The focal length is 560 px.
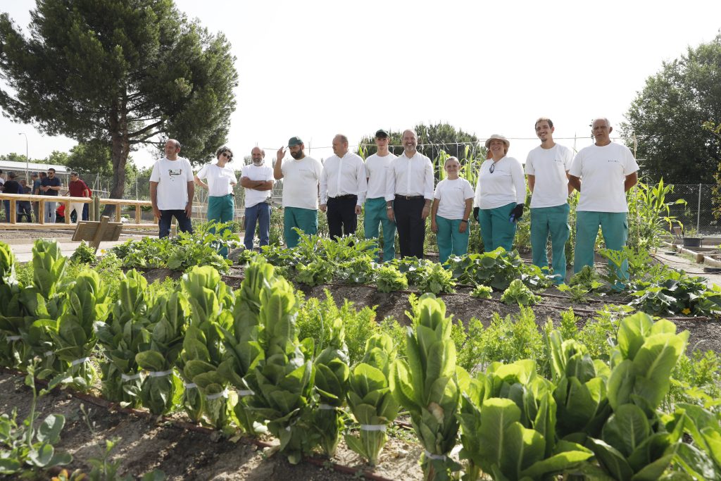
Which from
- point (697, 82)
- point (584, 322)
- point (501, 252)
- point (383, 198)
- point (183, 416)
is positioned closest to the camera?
point (183, 416)

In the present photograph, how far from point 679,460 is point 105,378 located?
2.07m

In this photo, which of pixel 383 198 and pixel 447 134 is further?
pixel 447 134

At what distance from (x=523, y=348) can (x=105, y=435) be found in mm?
1780

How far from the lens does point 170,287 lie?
10.5 ft

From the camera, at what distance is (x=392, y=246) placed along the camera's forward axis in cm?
711

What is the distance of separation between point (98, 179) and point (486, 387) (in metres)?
28.2

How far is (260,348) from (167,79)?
2558 cm

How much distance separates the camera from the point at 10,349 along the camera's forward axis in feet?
9.01

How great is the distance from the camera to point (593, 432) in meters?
1.34

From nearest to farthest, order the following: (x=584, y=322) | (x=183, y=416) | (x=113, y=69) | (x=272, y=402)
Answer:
(x=272, y=402)
(x=183, y=416)
(x=584, y=322)
(x=113, y=69)

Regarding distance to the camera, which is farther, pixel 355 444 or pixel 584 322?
pixel 584 322

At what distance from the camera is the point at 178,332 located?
2.09 metres

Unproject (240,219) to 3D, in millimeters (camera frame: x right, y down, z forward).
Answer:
(-4236, -745, 19781)

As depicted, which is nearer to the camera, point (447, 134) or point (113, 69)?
point (113, 69)

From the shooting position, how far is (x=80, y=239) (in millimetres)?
7262

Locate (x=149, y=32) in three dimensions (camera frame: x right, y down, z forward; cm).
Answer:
(-905, -895, 2406)

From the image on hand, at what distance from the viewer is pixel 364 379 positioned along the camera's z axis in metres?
1.66

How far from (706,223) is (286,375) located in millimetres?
24275

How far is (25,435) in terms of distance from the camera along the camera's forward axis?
1.86 meters

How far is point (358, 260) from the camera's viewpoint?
200 inches

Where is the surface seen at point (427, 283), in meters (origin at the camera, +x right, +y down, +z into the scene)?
(0.56, 0.36, 4.66)

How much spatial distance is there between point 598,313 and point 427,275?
1.44m
